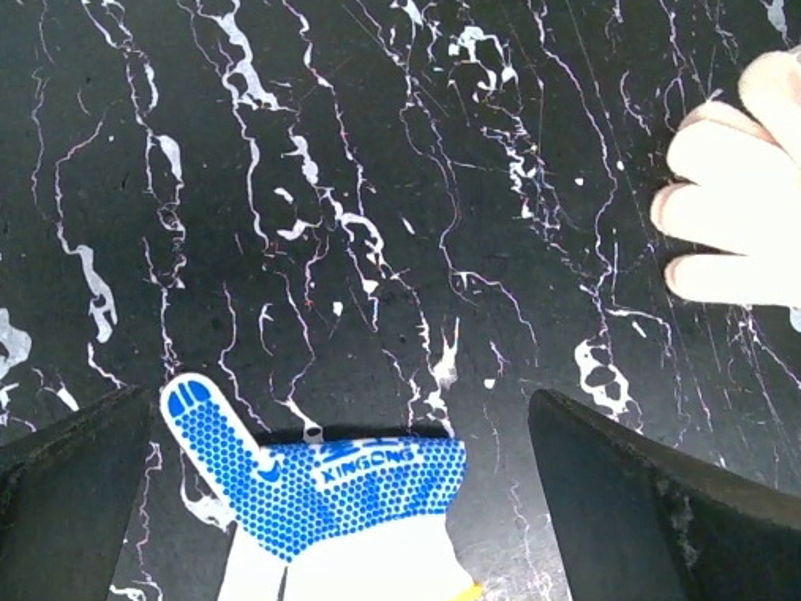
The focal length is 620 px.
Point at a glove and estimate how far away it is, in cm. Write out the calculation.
Position in the image: (770, 198)
Edges: (755, 60), (755, 304)
Apparent size = 304 - 60 = 244 px
Actual size ≈ 12.5 cm
Depth = focal length × actual size / apparent size = 620 × 12.5 / 244 = 31.8 cm
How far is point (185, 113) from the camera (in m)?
0.34
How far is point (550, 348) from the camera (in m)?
0.34
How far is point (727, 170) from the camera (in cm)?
32.3
